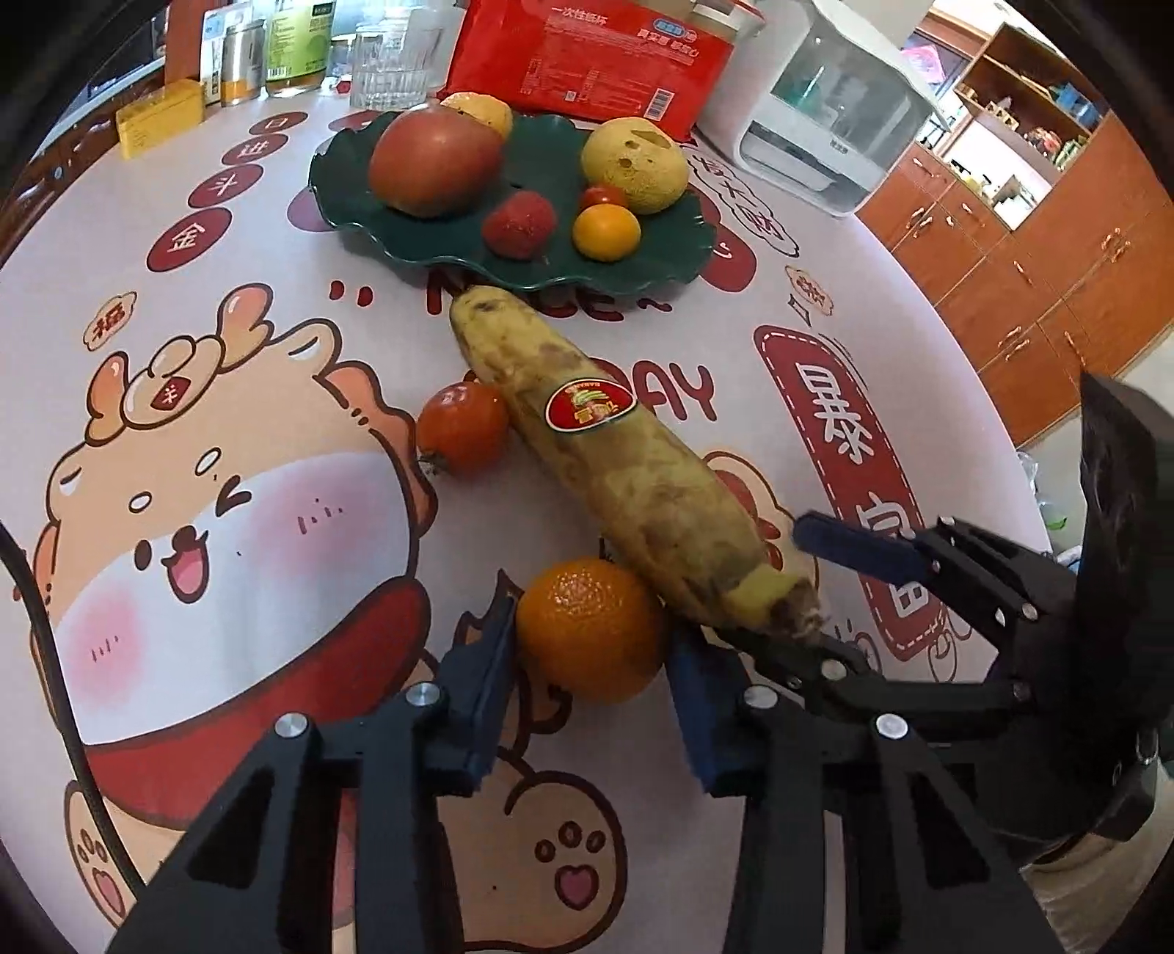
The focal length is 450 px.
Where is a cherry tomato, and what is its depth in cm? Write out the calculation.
Position in the image: (462, 425)
Endpoints: (416, 428), (508, 428)
Span in the image = 508 - 416 = 92 px
Real span ≈ 2.8 cm
Distance = focal length × real span / span in the image = 450 × 2.8 / 92 = 13.7 cm
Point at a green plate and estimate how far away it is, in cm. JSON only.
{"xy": [544, 147], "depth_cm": 25.1}
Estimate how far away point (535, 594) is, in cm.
10.6
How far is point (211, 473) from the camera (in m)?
0.112
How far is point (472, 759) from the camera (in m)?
0.065
